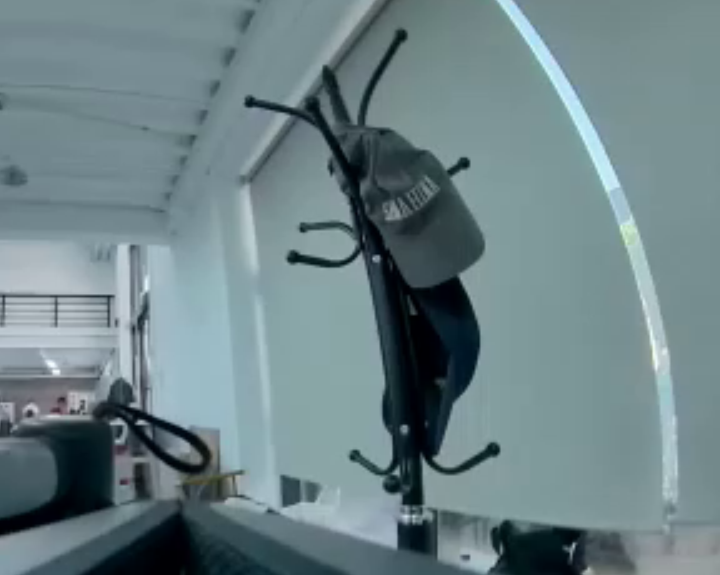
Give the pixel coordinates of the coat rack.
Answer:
[401, 336]
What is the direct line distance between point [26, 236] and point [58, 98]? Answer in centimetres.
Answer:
~125 centimetres.
